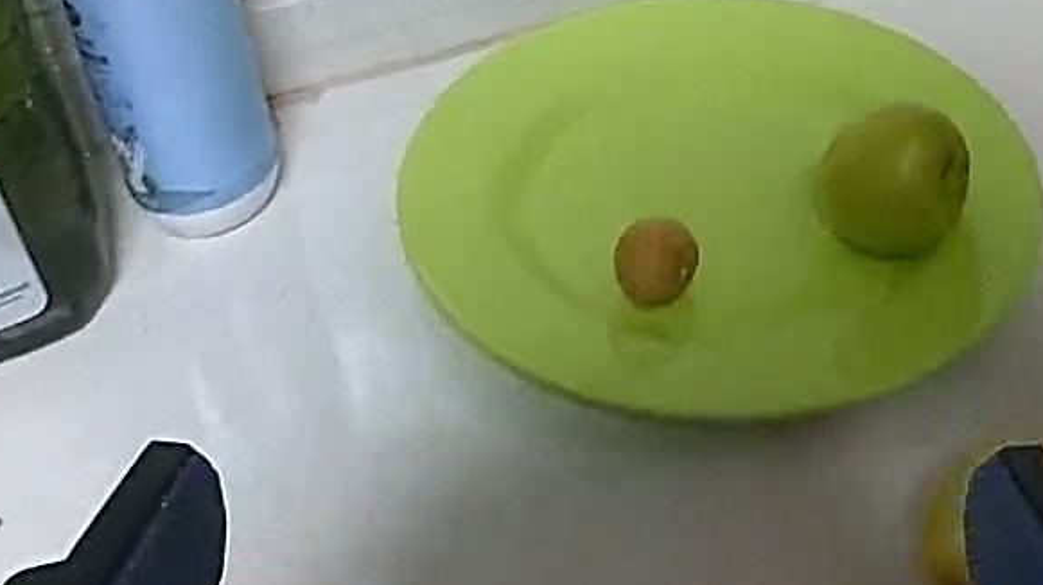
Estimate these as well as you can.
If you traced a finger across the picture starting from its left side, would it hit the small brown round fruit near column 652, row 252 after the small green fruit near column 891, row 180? No
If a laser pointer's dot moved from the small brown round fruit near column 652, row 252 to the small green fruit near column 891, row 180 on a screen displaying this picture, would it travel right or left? Right
